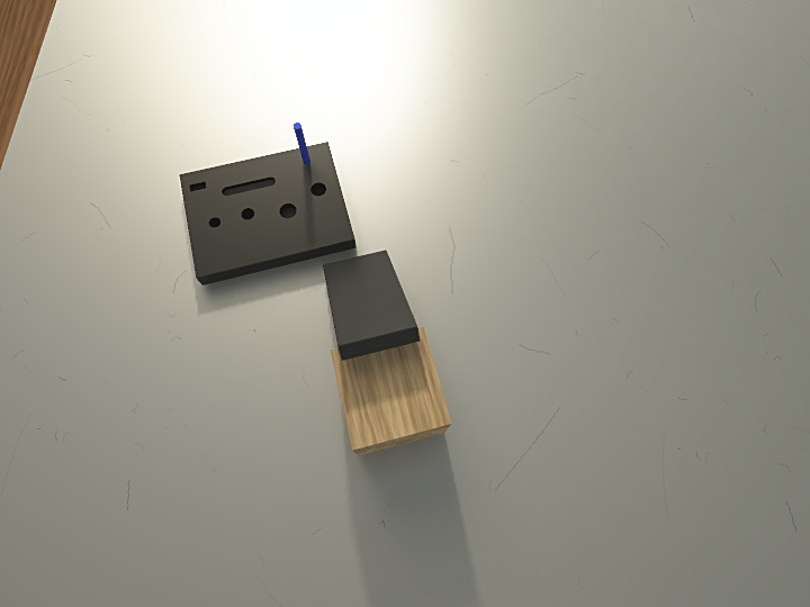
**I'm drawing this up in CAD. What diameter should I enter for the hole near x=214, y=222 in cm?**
Around 0.8 cm

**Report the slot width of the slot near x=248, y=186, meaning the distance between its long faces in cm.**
Around 0.7 cm

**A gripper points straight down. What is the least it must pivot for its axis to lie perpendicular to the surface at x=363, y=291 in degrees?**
Around 36°

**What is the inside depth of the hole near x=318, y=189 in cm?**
Around 0.7 cm

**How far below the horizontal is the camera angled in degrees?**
Around 70°

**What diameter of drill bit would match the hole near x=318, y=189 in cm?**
Around 1.0 cm

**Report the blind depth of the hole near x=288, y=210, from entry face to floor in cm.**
Around 0.6 cm

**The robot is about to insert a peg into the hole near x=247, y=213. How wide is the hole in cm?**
Around 0.9 cm

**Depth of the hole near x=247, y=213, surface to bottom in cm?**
Around 0.8 cm

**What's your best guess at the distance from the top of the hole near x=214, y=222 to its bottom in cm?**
Around 0.6 cm

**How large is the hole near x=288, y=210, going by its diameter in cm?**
Around 1.1 cm

